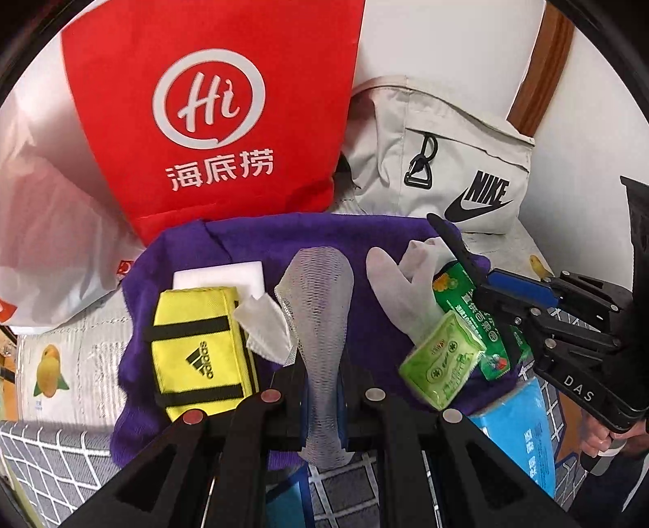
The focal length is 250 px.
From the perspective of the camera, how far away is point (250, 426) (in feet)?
0.19

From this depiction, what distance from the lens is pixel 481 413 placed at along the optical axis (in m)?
0.14

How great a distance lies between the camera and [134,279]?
17.4 centimetres

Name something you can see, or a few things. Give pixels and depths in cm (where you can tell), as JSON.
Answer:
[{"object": "blue box", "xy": [521, 432]}, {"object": "dark green snack packet", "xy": [467, 301]}, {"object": "pale green tissue pack", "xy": [441, 363], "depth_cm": 17.5}, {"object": "bed", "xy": [80, 359]}, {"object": "white plastic bag", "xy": [43, 228]}, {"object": "purple cloth", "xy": [284, 240], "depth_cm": 25.2}]

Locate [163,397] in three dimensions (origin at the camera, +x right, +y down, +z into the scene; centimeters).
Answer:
(-10.9, 8.8, 12.6)

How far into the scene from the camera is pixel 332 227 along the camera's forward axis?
0.25 meters

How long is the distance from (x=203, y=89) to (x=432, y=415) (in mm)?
224

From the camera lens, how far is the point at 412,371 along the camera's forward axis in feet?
0.58

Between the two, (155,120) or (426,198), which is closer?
(155,120)

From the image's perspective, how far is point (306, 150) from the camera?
8.16 inches

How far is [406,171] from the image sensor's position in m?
0.25

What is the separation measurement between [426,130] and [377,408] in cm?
26.5

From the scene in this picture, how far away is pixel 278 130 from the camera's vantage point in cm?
18.3

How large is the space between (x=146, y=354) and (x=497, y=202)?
43.0 centimetres

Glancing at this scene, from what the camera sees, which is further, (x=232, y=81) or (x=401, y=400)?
(x=232, y=81)

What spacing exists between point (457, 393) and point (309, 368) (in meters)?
0.15

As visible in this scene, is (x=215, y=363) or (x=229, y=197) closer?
(x=215, y=363)

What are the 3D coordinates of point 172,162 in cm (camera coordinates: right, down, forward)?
(-12.6, -8.8, 17.1)
